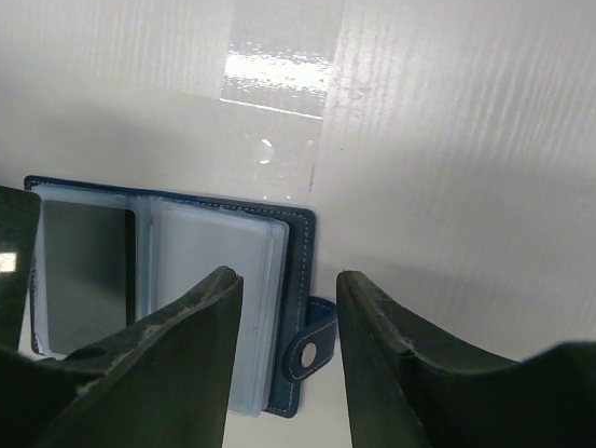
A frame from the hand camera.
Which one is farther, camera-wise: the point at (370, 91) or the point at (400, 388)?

point at (370, 91)

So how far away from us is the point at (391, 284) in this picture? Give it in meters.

0.189

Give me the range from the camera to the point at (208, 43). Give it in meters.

0.190

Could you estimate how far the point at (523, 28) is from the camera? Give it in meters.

0.159

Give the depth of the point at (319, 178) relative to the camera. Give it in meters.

0.189

